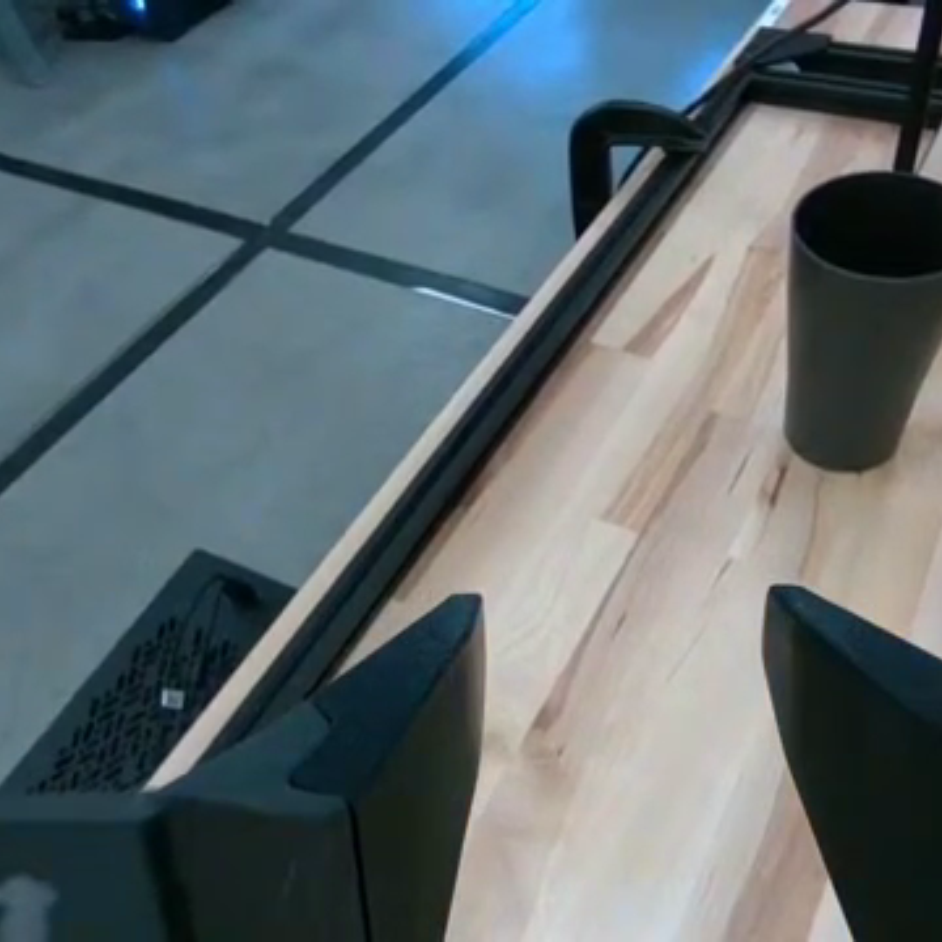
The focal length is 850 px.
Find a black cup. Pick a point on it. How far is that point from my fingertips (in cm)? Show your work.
Where the fingertips would meet: pixel (620, 629), depth ≈ 11.0 cm
Black cup: pixel (885, 226), depth ≈ 39.1 cm
Forward = object depth - fingertip depth = 39.1 - 11.0 = 28.1 cm
Right of the fingertips ≈ 14.9 cm
Down from the fingertips ≈ -13.7 cm
Distance = √(forward² + right² + down²) = √(28.1² + 14.9² + (-13.7)²) = 34.6 cm
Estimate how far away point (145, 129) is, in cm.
261.7
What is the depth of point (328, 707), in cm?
7.3
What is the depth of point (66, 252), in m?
2.234
